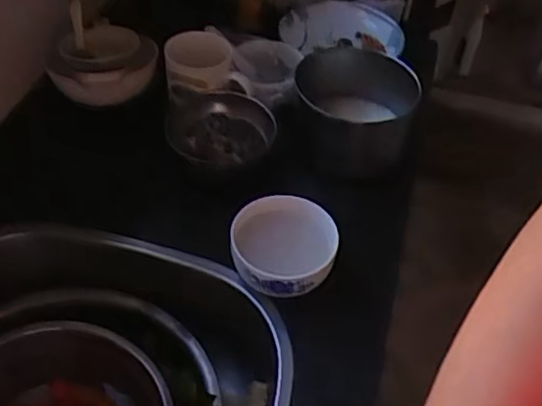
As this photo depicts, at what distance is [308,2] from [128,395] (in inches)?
23.83

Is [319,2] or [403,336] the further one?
[403,336]

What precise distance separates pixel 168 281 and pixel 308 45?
1.265ft

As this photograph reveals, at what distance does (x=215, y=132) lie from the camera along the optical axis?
27.80 inches

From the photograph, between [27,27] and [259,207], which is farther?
[27,27]

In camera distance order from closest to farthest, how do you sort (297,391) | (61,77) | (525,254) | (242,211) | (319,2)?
(525,254) → (297,391) → (242,211) → (61,77) → (319,2)

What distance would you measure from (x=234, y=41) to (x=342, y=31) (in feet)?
0.62

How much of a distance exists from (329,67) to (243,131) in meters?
0.13

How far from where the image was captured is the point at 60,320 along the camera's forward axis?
61.7 cm

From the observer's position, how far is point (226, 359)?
65.8cm

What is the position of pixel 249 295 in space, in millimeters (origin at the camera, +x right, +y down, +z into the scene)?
(-21, 90, 619)

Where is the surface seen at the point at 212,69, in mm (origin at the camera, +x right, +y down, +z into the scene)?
(-65, -151, 710)

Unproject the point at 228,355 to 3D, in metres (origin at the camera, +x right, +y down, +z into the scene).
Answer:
(-0.044, 0.160, 0.658)

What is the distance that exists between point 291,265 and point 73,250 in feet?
0.77

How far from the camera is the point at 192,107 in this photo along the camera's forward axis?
0.71 m

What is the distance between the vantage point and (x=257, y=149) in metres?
0.69

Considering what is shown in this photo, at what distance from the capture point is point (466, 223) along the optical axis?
72.42 inches

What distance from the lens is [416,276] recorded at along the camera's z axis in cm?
141.4

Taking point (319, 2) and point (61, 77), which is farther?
point (319, 2)

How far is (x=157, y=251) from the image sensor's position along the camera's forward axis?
646 millimetres

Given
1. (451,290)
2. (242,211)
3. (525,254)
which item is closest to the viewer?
(525,254)

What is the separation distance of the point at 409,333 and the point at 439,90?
0.93 metres

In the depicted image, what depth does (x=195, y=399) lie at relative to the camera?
62.0 cm
